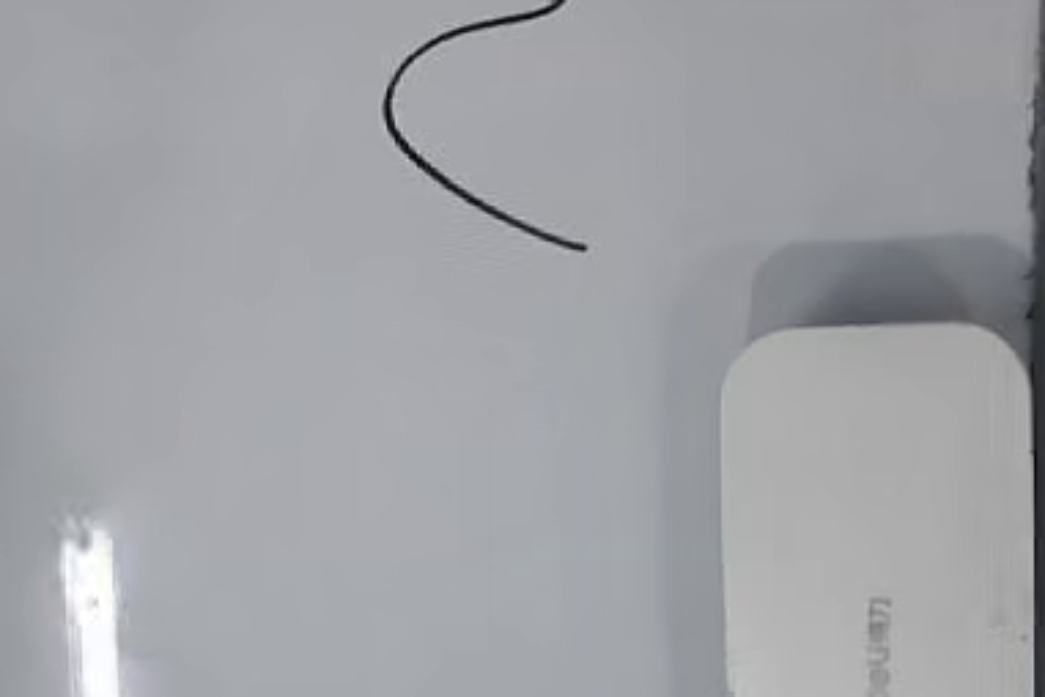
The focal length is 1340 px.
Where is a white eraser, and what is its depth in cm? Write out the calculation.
Pixel: (876, 443)
Opposite edges: (729, 643), (1033, 639)
Size in pixels = √((1033 − 729)² + (643 − 639)²) = 304 px
Real size ≈ 6.7 cm
Distance from the camera = focal length × real size ÷ size in pixels = 1340 × 6.7 ÷ 304 = 29.5 cm
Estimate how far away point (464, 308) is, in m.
0.312
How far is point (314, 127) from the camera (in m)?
0.313
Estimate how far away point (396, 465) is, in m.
0.318
